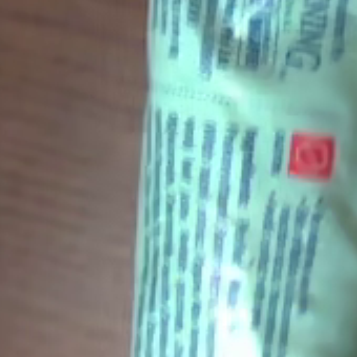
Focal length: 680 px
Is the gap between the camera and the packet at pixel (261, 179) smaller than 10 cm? yep
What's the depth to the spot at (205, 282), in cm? The depth is 9 cm.
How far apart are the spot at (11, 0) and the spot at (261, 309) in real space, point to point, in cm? Estimated: 7 cm.
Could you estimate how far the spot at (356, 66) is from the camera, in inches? It's about 3 in away.
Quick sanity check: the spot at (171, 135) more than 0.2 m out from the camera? nope
